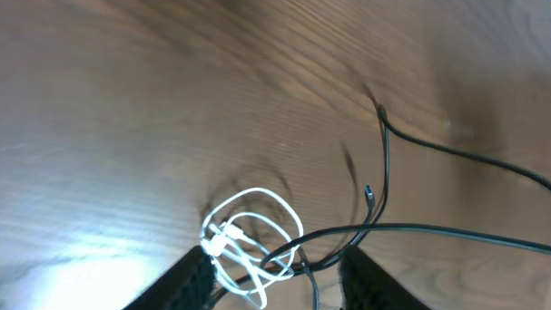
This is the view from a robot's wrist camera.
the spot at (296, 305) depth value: 34.5 cm
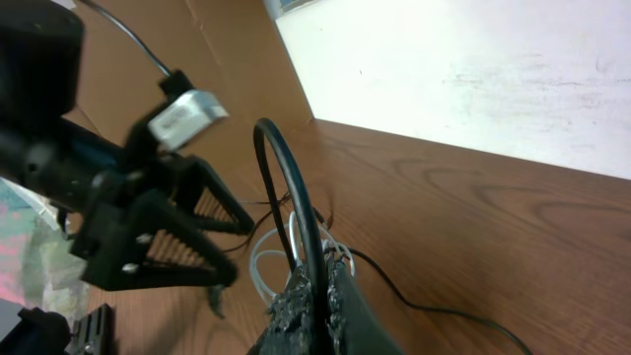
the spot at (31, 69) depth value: 18.1 cm
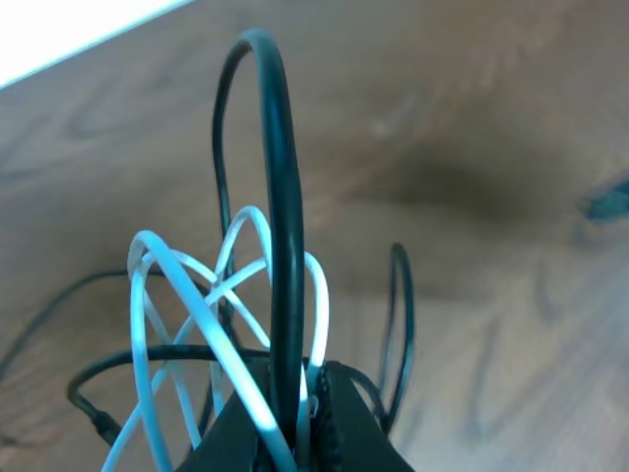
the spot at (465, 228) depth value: 44.2 cm
